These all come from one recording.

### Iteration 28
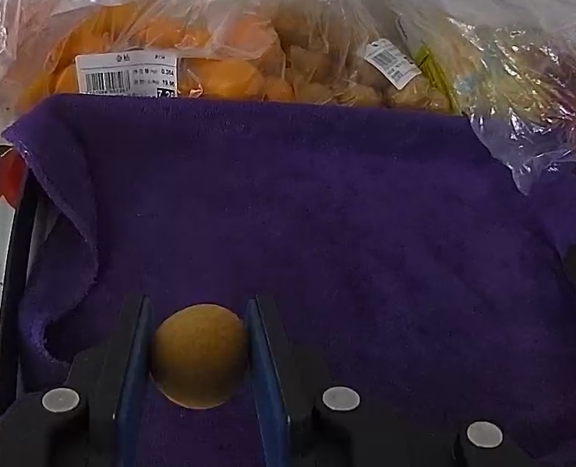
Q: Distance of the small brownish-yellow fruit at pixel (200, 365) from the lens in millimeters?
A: About 105 millimeters.
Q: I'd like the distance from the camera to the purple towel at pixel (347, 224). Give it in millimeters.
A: About 254 millimeters.
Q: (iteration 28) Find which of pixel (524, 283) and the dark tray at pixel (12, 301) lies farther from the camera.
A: Pixel (524, 283).
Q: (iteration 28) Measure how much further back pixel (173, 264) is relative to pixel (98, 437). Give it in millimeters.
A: About 146 millimeters.

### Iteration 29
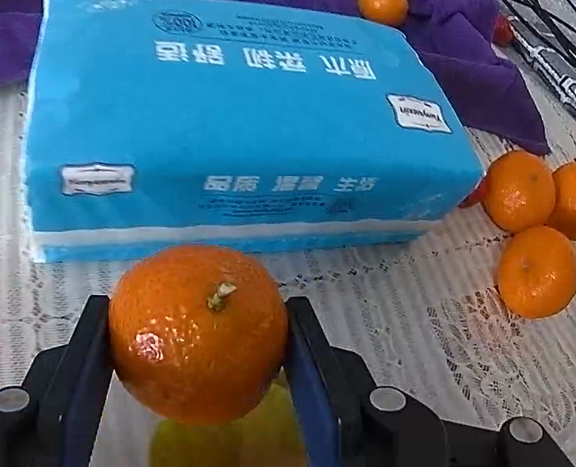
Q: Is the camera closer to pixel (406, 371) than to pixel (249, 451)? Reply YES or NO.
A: NO.
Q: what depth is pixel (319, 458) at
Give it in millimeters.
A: About 80 millimeters.
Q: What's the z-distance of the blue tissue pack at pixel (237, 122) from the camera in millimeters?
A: About 132 millimeters.

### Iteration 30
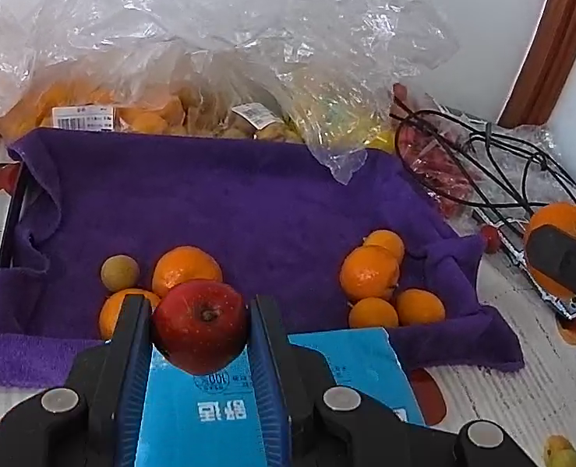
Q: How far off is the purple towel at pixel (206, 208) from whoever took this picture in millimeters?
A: About 384 millimeters.
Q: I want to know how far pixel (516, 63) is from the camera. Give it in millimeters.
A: About 686 millimeters.
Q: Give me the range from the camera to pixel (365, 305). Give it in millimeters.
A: About 321 millimeters.
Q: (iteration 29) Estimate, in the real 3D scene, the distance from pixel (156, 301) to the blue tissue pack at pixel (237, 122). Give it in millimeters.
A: About 59 millimeters.
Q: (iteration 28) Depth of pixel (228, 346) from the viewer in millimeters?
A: About 108 millimeters.
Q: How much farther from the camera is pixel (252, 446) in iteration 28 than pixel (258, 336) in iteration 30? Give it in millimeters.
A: 74 millimeters.
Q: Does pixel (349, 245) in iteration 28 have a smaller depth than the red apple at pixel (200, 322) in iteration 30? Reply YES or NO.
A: NO.
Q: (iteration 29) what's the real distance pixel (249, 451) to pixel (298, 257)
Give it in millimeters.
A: About 77 millimeters.
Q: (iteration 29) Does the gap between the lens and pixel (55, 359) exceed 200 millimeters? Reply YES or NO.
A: NO.
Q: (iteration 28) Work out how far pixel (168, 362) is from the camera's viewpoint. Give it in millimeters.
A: About 105 millimeters.
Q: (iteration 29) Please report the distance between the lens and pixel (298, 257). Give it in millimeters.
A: About 186 millimeters.
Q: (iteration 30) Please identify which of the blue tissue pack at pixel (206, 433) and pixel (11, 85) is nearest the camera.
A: The blue tissue pack at pixel (206, 433).
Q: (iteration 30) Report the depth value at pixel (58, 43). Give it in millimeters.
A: About 253 millimeters.
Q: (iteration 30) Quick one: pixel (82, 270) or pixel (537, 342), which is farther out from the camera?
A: Pixel (537, 342).
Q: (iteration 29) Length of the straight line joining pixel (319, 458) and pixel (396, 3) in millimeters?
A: About 288 millimeters.
